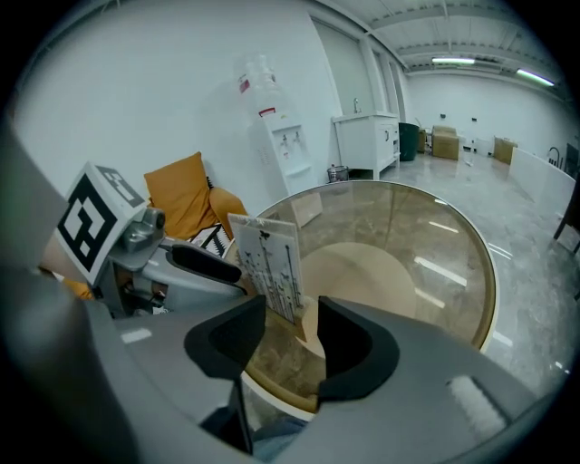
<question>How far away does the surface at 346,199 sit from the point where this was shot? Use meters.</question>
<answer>0.505 m</answer>
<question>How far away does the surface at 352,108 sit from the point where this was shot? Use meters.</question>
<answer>1.548 m</answer>
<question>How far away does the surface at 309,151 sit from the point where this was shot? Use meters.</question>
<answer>0.907 m</answer>
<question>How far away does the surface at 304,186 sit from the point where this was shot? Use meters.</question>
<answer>0.959 m</answer>
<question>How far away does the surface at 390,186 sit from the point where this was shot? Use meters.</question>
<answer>0.385 m</answer>
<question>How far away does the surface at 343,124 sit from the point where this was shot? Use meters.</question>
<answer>1.212 m</answer>
